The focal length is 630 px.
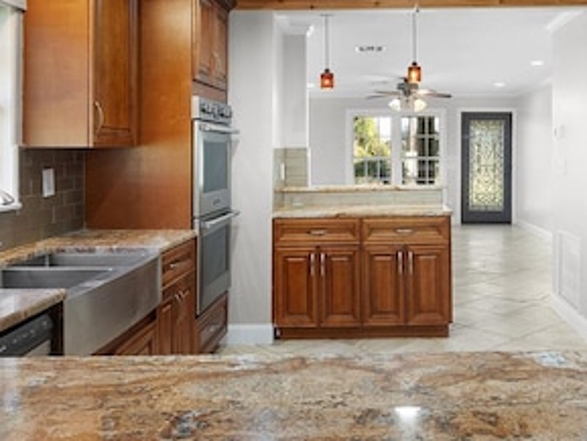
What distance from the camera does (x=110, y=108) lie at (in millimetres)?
3295

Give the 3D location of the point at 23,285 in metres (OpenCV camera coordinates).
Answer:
(-1.09, 0.25, 2.77)

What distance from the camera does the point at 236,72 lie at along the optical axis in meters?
4.40

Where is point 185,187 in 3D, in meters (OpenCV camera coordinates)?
(-0.59, -0.20, 3.66)

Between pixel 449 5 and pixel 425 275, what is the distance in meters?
1.88

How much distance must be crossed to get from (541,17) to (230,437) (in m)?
4.59

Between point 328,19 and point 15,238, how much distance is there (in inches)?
116

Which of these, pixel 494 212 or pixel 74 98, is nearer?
pixel 74 98

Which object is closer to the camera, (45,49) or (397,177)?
(45,49)

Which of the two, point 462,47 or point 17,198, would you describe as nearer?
point 17,198

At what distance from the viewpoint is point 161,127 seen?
3672mm

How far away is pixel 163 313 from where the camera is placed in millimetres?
3168

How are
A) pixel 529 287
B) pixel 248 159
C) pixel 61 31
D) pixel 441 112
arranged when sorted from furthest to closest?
pixel 441 112 → pixel 529 287 → pixel 248 159 → pixel 61 31

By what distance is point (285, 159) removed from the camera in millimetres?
4972

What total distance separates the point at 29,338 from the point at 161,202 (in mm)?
1749

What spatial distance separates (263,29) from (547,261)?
469cm

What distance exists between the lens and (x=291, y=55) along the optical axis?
5114 millimetres

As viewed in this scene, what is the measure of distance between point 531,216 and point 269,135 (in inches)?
274

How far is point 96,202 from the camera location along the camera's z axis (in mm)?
3772

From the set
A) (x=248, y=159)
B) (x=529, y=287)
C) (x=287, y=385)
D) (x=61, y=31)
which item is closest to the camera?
(x=287, y=385)

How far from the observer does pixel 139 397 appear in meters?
1.13

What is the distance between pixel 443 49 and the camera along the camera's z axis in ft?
20.6

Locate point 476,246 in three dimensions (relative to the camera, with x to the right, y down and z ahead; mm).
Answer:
(2527, 352, 8404)
